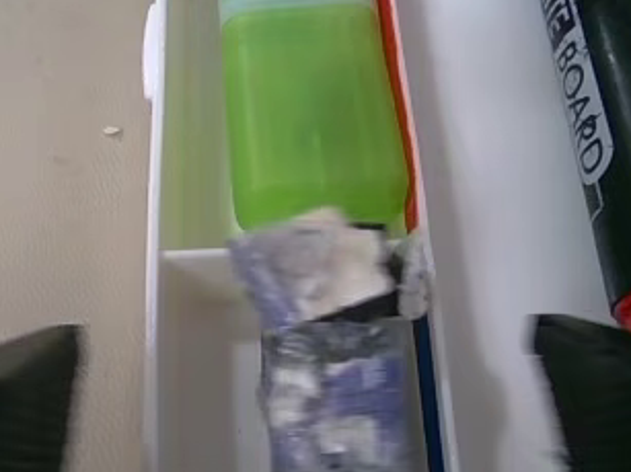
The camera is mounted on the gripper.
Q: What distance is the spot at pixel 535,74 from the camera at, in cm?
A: 15.2 centimeters.
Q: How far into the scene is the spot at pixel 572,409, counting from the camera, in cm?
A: 9.3 centimeters.
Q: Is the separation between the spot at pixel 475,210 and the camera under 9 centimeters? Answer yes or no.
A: No.
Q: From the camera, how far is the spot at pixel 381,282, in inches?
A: 4.2 inches.
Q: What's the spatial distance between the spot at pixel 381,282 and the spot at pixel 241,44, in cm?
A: 4.8 centimeters.
